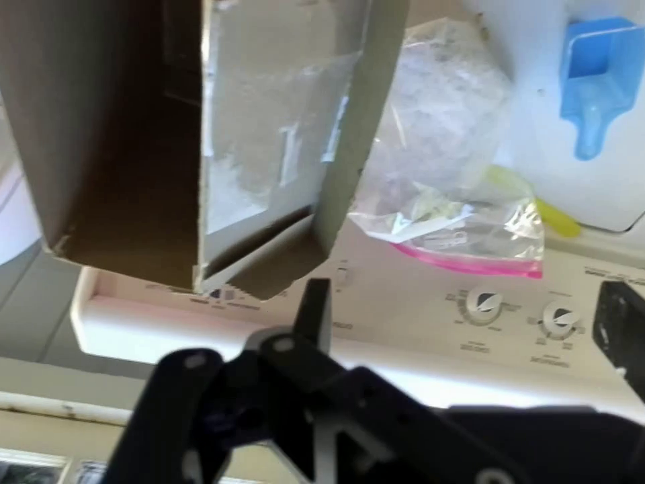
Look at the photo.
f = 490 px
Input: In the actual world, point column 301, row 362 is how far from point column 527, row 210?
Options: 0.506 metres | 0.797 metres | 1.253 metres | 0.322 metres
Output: 0.322 metres
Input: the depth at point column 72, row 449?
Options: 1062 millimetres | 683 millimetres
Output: 683 millimetres
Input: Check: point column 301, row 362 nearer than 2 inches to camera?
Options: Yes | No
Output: No
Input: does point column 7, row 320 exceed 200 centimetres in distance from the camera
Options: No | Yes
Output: No
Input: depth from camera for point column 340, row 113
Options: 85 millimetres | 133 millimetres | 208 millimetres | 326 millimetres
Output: 326 millimetres
